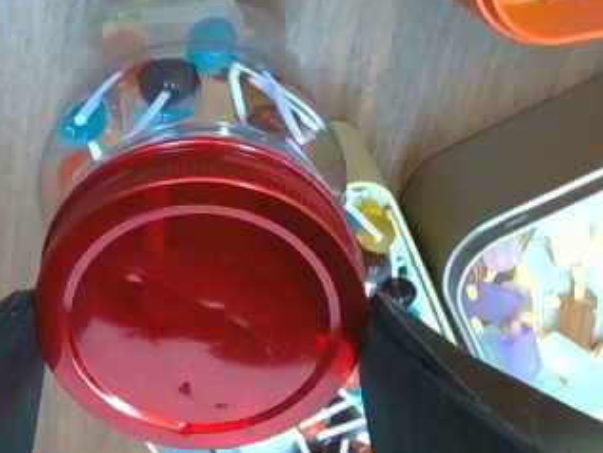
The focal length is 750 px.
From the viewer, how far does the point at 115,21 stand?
20.9 cm

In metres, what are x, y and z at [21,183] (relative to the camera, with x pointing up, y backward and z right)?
(0.016, -0.268, -0.104)

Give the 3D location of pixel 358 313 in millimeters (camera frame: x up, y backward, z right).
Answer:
(-16, -142, 10)

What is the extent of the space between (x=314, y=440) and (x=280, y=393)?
8.03 inches

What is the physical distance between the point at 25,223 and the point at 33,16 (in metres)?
0.080

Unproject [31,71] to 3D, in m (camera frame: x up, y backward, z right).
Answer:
(0.053, -0.248, -0.093)

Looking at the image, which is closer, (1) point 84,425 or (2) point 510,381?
(2) point 510,381

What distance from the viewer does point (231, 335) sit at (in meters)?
0.139

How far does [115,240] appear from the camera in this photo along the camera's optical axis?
127mm

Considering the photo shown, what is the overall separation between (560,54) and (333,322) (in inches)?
6.86

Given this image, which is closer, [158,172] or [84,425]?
[158,172]

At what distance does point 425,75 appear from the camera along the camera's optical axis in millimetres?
269

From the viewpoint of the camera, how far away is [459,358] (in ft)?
0.387

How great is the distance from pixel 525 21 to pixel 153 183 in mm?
140

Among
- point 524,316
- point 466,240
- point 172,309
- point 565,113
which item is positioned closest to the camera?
point 172,309

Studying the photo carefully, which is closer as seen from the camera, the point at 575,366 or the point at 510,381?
the point at 510,381

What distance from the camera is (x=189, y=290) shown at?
5.27 inches

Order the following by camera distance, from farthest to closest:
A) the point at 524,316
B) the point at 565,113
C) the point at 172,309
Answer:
the point at 524,316, the point at 565,113, the point at 172,309

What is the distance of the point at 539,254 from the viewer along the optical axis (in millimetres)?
302

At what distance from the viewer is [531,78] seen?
0.276 m

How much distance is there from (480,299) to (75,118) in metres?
0.181

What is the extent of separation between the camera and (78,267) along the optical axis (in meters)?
0.128

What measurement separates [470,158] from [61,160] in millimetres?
148
